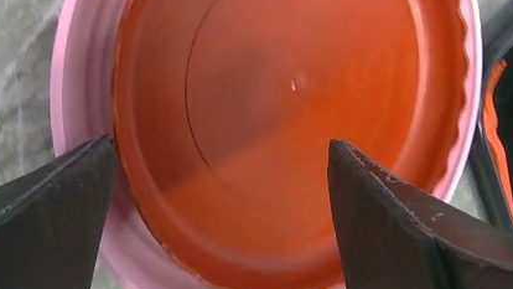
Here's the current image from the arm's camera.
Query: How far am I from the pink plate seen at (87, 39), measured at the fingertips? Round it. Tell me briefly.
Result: 5cm in a straight line.
